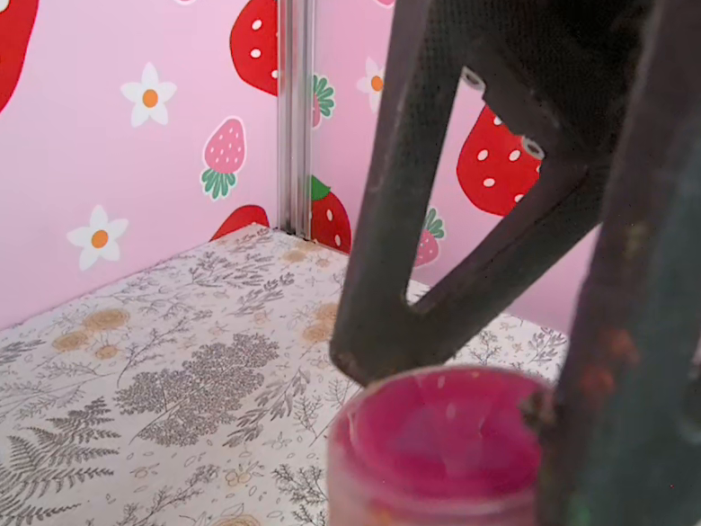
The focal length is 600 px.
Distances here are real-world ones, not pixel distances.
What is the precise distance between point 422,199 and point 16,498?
1.603 feet

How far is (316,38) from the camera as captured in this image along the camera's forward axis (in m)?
0.819

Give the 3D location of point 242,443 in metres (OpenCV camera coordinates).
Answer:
(-0.081, 0.138, 0.543)

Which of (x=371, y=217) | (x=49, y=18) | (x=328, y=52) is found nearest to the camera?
(x=371, y=217)

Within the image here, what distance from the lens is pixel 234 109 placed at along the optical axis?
0.818 metres

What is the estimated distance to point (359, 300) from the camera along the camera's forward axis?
0.113 metres

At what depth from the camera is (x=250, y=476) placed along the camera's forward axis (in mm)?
512

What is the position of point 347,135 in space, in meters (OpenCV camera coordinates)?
(0.002, -0.164, 0.841)

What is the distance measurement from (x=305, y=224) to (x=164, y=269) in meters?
0.213

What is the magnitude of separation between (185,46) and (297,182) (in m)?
0.242

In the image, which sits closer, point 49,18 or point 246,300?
point 49,18

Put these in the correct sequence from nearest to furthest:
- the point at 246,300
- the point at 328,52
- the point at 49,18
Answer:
1. the point at 49,18
2. the point at 246,300
3. the point at 328,52

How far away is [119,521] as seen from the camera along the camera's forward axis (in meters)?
0.483

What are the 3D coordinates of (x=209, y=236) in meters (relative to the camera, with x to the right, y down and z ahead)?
(-0.174, -0.035, 0.860)

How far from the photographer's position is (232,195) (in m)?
0.869

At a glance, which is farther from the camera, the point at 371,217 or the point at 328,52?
the point at 328,52

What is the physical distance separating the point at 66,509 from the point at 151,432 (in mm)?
80

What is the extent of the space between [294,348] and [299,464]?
0.157m

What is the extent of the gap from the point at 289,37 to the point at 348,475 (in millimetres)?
815

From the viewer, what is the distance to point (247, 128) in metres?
0.849

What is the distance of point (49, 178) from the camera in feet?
2.202

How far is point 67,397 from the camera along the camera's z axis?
0.597m
